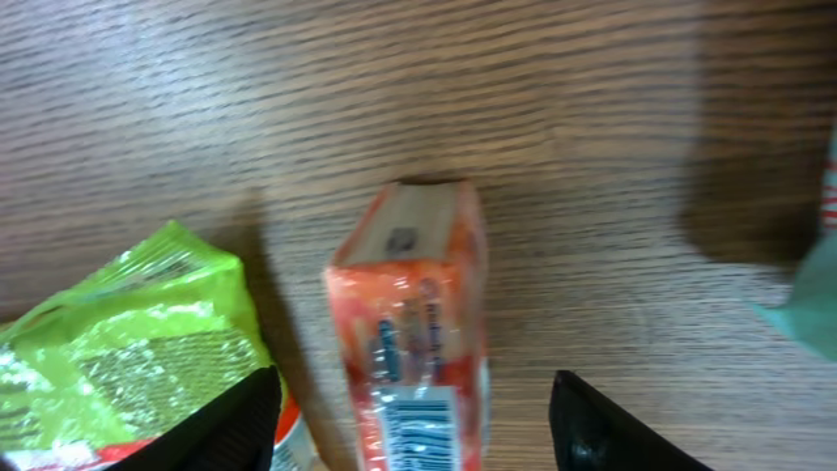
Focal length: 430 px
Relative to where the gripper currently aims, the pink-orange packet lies 0.0 in to the left and 1.2 in up.
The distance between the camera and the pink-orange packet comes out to 2.9 in.
